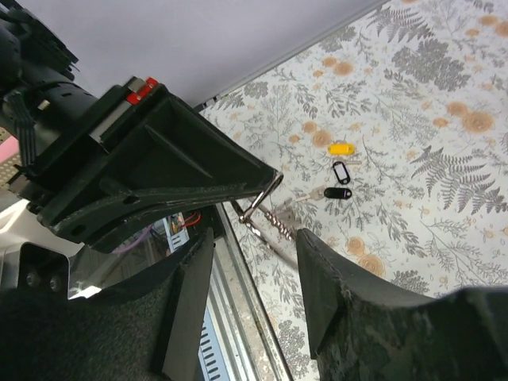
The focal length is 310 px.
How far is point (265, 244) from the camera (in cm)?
54.8
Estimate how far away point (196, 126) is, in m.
0.187
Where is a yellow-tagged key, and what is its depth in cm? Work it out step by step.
Position in the image: (344, 148)
Edge pixels: (328, 149), (354, 149)
Span in the image = 354 - 328 = 26 px
Physical span ≈ 4.8 cm
Depth = focal length · physical span / span in the image = 310 · 4.8 / 26 = 57.2 cm
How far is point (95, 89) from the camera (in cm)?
69.1
